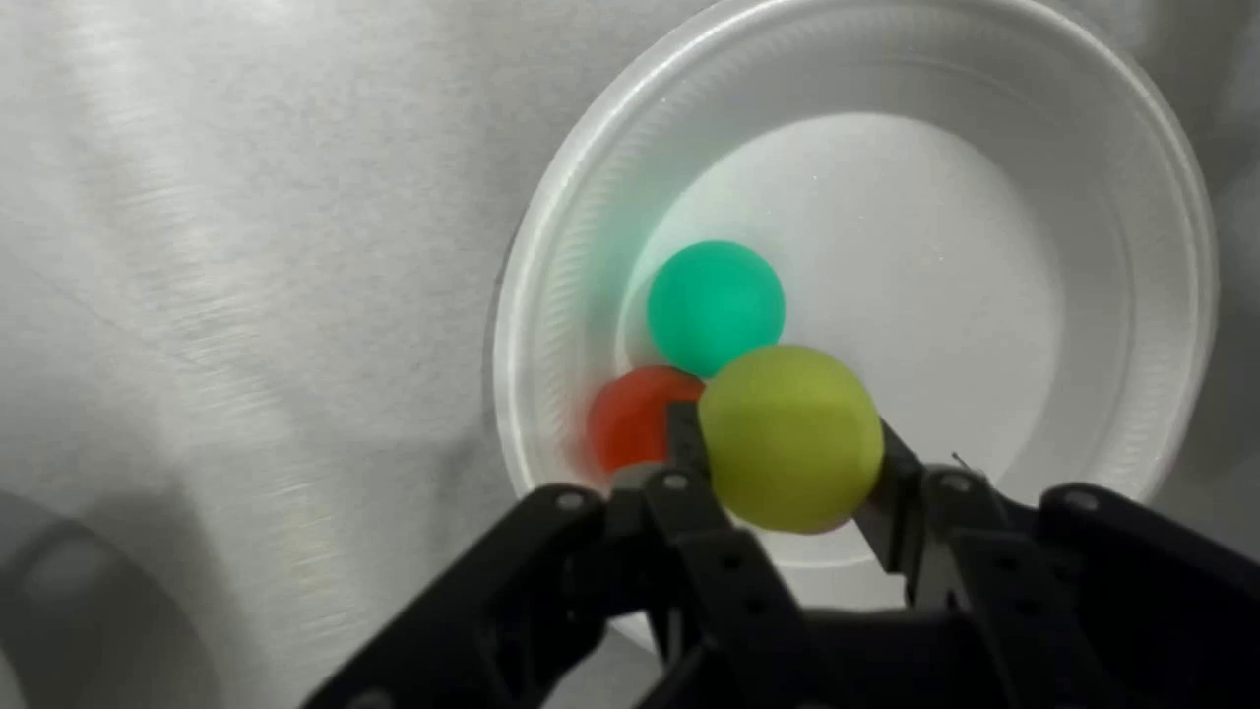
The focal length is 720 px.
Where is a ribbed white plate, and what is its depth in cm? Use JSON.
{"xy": [925, 144], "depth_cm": 22.5}
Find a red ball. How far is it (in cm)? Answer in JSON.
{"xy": [627, 441], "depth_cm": 20.9}
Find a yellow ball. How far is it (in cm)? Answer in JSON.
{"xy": [789, 417], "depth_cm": 15.1}
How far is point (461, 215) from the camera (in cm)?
21.5
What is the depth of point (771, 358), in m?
0.163
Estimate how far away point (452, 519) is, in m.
0.239
